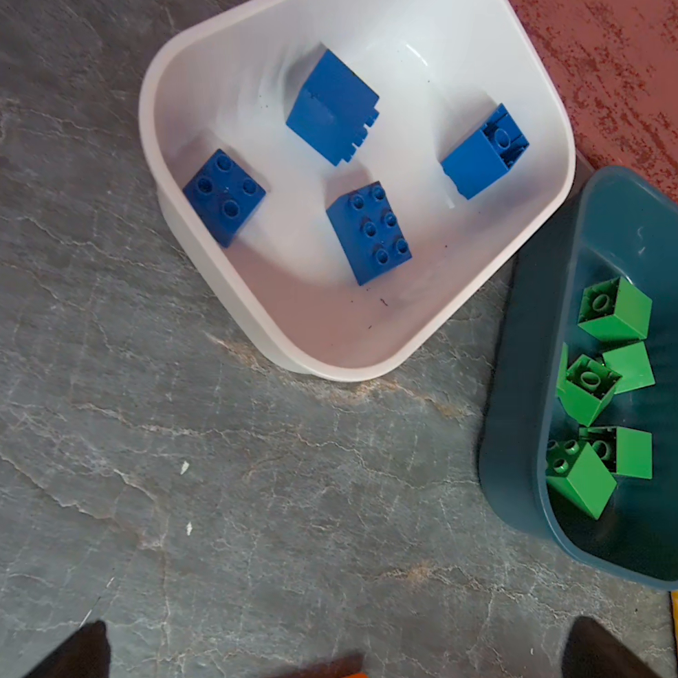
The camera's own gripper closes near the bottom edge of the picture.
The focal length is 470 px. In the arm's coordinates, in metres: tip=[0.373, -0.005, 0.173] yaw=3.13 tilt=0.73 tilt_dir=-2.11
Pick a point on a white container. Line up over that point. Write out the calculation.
White container: pixel (426, 34)
Going straight down, the gripper lands at: (204, 533)
Offset right in the picture ≈ 0.129 m
Offset up in the picture ≈ 0.294 m
Picture right, in the arm's axes = (cos(yaw), sin(yaw)) = (cos(3.13), sin(3.13)) = (-1.000, 0.012)
Picture up, in the arm's axes = (-sin(yaw), cos(yaw)) = (-0.012, -1.000)
Move = offset right × picture right + offset up × picture up = 0.129 × (-1.000, 0.012) + 0.294 × (-0.012, -1.000) = (-0.133, -0.292) m
New position = tip + move = (0.373, -0.005) + (-0.133, -0.292) = (0.240, -0.297) m
Length of the move = √((-0.133)² + (-0.292)²) = 0.321 m
Lined up before moving (within 0.02 m)? 0.321 ≥ 0.02, so no
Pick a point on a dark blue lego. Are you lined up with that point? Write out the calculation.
Dark blue lego: pixel (481, 159)
Going straight down, the gripper lands at: (204, 533)
Offset right in the picture ≈ 0.161 m
Offset up in the picture ≈ 0.212 m
Picture right, in the arm's axes = (cos(yaw), sin(yaw)) = (cos(3.13), sin(3.13)) = (-1.000, 0.012)
Picture up, in the arm's axes = (-sin(yaw), cos(yaw)) = (-0.012, -1.000)
Move = offset right × picture right + offset up × picture up = 0.161 × (-1.000, 0.012) + 0.212 × (-0.012, -1.000) = (-0.164, -0.210) m
New position = tip + move = (0.373, -0.005) + (-0.164, -0.210) = (0.209, -0.215) m
Length of the move = √((-0.164)² + (-0.210)²) = 0.266 m
Lined up (within 0.02 m)? 0.266 ≥ 0.02, so no
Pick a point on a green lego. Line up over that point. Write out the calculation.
Green lego: pixel (614, 303)
Going straight down, the gripper lands at: (204, 533)
Offset right in the picture ≈ 0.287 m
Offset up in the picture ≈ 0.139 m
Picture right, in the arm's axes = (cos(yaw), sin(yaw)) = (cos(3.13), sin(3.13)) = (-1.000, 0.012)
Picture up, in the arm's axes = (-sin(yaw), cos(yaw)) = (-0.012, -1.000)
Move = offset right × picture right + offset up × picture up = 0.287 × (-1.000, 0.012) + 0.139 × (-0.012, -1.000) = (-0.289, -0.136) m
New position = tip + move = (0.373, -0.005) + (-0.289, -0.136) = (0.084, -0.141) m
Length of the move = √((-0.289)² + (-0.136)²) = 0.319 m
Lined up before moving (within 0.02 m)? 0.319 ≥ 0.02, so no
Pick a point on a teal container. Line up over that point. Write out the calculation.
Teal container: pixel (619, 232)
Going straight down, the gripper lands at: (204, 533)
Offset right in the picture ≈ 0.299 m
Offset up in the picture ≈ 0.193 m
Picture right, in the arm's axes = (cos(yaw), sin(yaw)) = (cos(3.13), sin(3.13)) = (-1.000, 0.012)
Picture up, in the arm's axes = (-sin(yaw), cos(yaw)) = (-0.012, -1.000)
Move = offset right × picture right + offset up × picture up = 0.299 × (-1.000, 0.012) + 0.193 × (-0.012, -1.000) = (-0.301, -0.189) m
New position = tip + move = (0.373, -0.005) + (-0.301, -0.189) = (0.072, -0.194) m
Length of the move = √((-0.301)² + (-0.189)²) = 0.355 m
Lined up before moving (within 0.02 m)? 0.355 ≥ 0.02, so no
